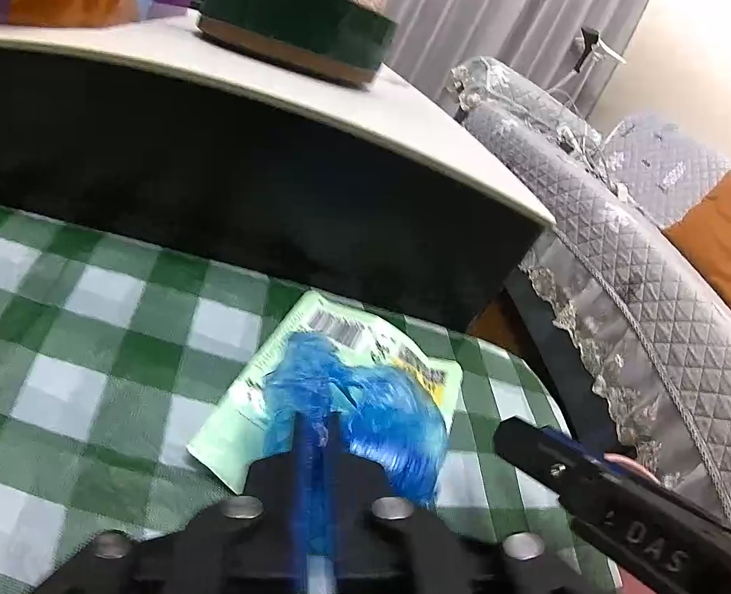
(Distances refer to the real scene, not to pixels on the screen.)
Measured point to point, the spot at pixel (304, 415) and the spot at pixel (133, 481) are 7 cm apart.
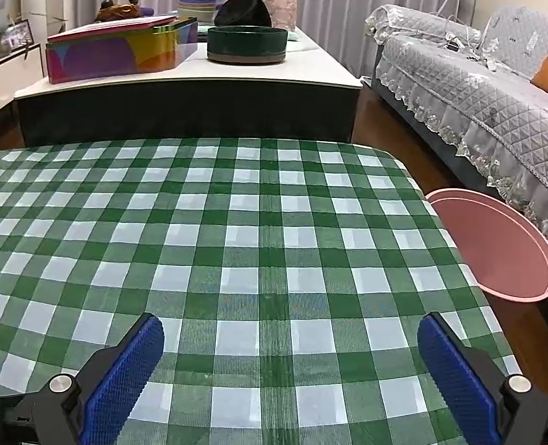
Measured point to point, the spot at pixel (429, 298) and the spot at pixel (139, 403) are 26 cm apart.
